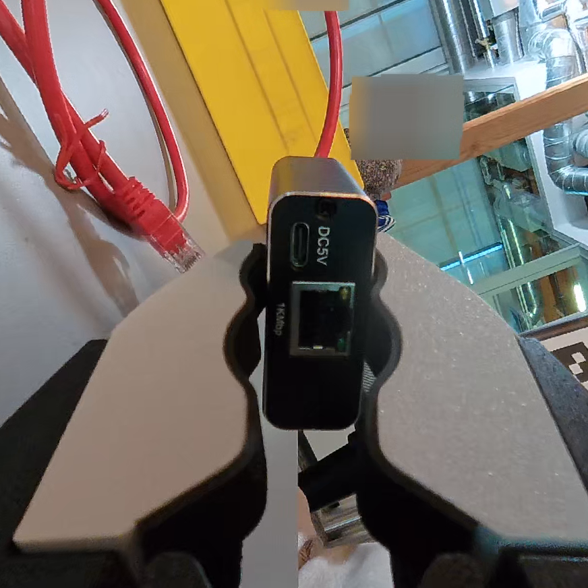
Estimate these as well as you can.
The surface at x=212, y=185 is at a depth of 0.377 metres.
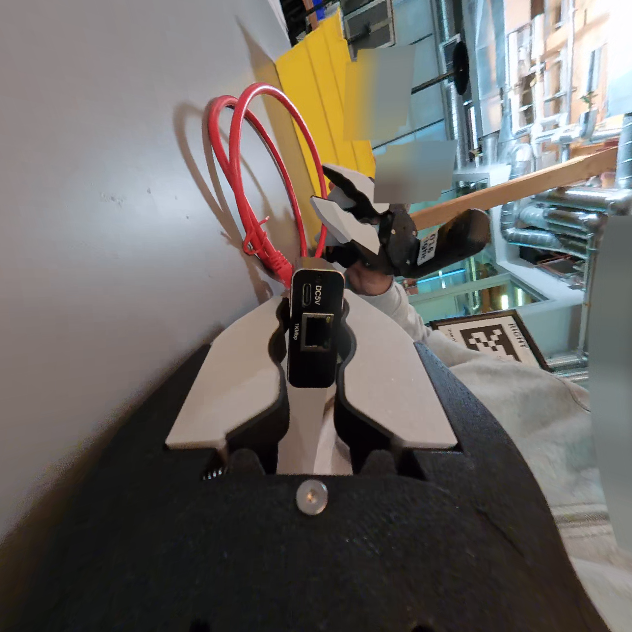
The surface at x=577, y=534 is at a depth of 0.244 metres.
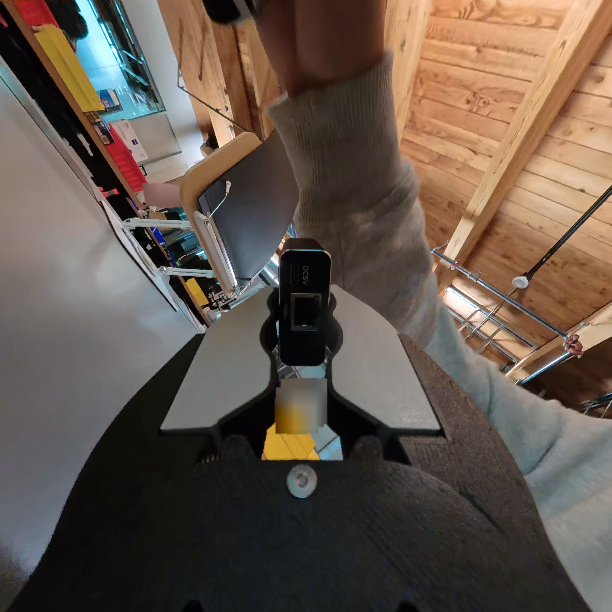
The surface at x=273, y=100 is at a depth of 4.107 metres.
